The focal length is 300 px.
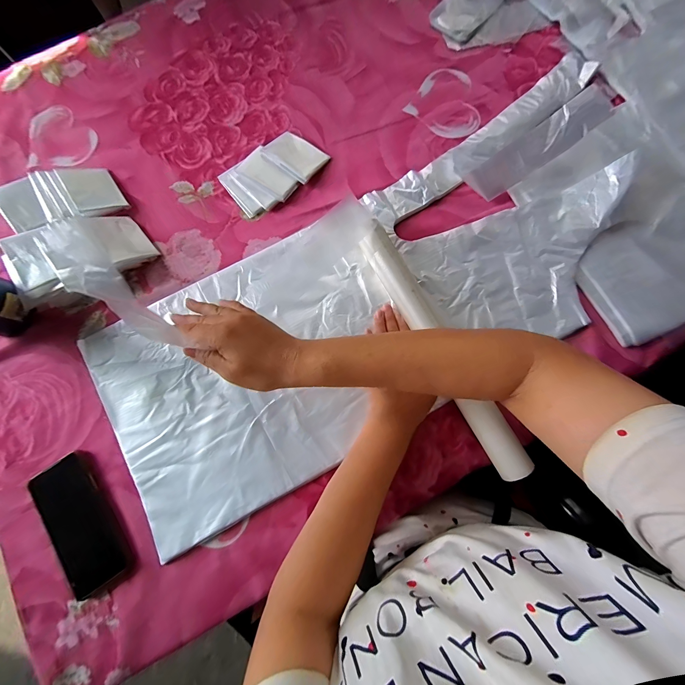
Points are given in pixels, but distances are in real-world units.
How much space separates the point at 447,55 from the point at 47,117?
2.160ft

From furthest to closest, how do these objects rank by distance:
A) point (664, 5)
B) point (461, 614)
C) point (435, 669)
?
point (664, 5) → point (461, 614) → point (435, 669)

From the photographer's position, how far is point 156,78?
0.49m

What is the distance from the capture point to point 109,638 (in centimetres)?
35.4

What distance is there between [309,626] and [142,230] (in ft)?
1.69

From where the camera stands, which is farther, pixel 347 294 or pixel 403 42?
pixel 403 42

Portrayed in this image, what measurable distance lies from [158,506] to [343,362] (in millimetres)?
318

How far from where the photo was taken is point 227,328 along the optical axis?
0.887ft

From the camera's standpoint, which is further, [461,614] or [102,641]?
[102,641]

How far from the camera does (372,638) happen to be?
8.22 inches

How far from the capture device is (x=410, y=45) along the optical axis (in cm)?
49.1

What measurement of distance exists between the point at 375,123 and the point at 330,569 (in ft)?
1.93

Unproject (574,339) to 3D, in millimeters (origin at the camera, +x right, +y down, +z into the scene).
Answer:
(314, -4, 401)

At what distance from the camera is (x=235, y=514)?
1.187ft

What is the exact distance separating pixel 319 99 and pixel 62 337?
0.53 m

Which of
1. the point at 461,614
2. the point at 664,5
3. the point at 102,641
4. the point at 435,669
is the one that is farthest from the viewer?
the point at 664,5

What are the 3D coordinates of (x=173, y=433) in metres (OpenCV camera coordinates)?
(-0.219, 0.118, 0.386)

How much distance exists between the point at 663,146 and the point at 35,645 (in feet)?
3.39

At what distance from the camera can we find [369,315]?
1.335ft

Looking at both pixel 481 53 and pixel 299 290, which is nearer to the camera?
pixel 299 290

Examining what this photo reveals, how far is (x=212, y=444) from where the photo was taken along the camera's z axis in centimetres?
38.3

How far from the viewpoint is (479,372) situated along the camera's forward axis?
244 millimetres

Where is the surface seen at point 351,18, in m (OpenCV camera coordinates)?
(0.016, -0.546, 0.501)
